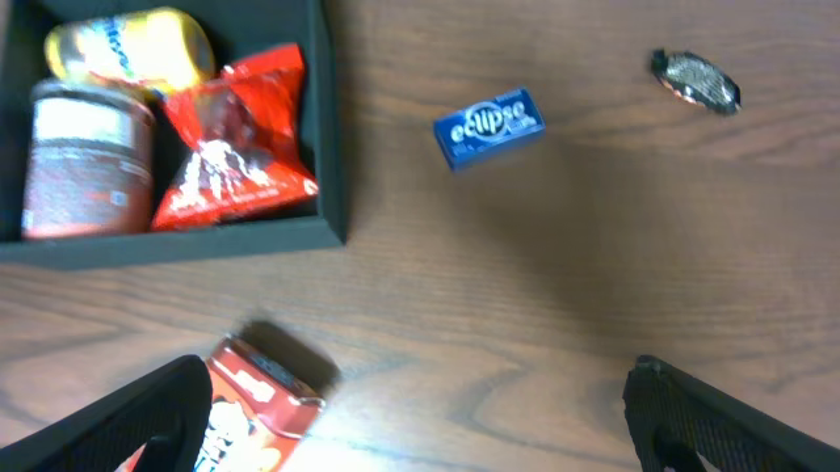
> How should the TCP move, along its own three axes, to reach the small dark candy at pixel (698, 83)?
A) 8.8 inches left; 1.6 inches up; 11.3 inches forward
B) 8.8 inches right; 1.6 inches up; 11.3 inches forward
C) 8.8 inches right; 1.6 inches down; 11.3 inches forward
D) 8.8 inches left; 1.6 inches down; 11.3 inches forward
B)
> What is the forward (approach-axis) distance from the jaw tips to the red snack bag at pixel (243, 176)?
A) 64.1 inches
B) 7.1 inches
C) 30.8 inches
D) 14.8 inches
B)
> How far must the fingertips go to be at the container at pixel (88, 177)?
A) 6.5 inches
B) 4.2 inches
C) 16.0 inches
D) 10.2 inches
D)
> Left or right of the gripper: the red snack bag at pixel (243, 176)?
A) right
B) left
B)
